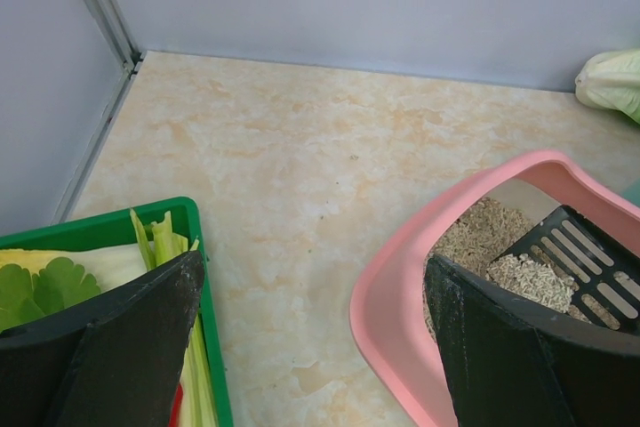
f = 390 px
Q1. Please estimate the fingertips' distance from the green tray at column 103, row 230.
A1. roughly 0.351 m

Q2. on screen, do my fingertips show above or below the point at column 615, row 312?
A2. above

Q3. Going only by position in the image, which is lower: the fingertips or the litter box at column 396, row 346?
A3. the litter box at column 396, row 346

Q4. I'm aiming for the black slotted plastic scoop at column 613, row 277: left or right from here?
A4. right

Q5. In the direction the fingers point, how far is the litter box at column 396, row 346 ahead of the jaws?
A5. roughly 0.033 m

